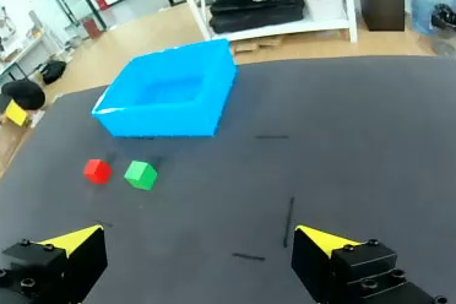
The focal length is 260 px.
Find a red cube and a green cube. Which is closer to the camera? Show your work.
Red cube: at (97, 171), depth: about 40.4 cm
Green cube: at (141, 174), depth: about 35.5 cm
Comparison: 35.5 < 40.4
Closer: green cube
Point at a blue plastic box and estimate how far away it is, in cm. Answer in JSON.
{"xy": [168, 93], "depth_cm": 51.3}
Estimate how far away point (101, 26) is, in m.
3.929
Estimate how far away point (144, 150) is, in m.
0.433
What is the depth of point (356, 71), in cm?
36.3
